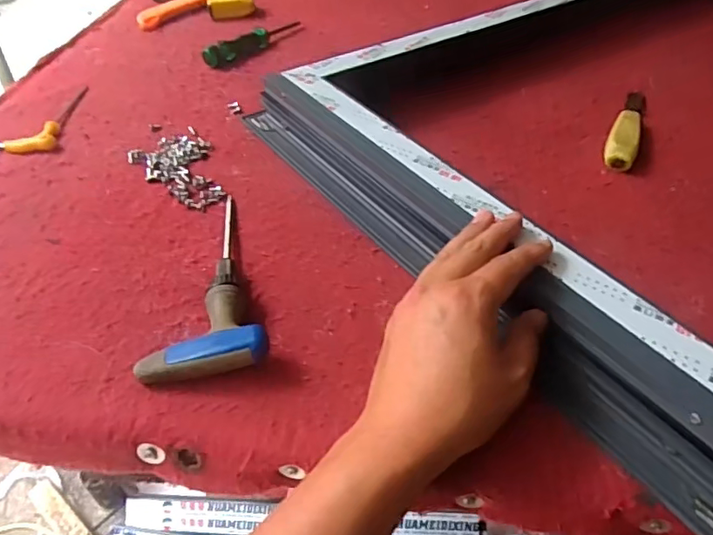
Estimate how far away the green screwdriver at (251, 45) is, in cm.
78.6
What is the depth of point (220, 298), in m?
0.423
